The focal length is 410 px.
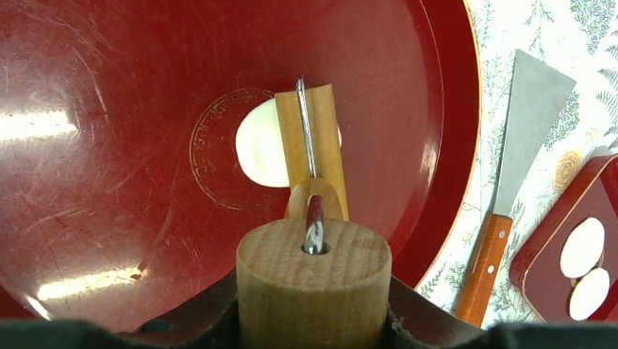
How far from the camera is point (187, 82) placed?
212 millimetres

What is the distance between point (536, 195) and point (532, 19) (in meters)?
0.152

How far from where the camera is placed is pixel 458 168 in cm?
28.6

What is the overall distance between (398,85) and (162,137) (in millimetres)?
150

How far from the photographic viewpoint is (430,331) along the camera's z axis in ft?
0.229

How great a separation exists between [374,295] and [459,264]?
290 mm

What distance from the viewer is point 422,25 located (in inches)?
10.42

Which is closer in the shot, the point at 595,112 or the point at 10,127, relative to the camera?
the point at 10,127

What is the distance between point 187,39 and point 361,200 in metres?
0.147

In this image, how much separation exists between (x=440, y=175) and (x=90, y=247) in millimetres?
228

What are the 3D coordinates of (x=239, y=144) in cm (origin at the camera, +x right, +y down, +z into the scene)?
(-3.9, -1.6, 23.1)

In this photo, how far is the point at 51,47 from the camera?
0.183m

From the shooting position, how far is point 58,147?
19.2 centimetres

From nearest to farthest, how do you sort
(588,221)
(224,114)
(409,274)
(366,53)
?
(224,114)
(366,53)
(409,274)
(588,221)

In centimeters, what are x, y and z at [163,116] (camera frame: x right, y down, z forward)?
(-7.4, -2.9, 21.0)

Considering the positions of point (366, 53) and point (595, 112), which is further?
point (595, 112)

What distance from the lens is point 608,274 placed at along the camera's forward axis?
17.70 inches

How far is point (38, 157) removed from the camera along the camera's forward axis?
0.621 ft

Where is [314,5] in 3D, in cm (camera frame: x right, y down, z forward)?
(0.3, -9.4, 23.2)

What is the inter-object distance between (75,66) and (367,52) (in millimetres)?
158

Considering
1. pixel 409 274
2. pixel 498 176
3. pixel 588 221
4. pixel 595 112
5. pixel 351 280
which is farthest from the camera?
pixel 588 221

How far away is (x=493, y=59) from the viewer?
0.304m
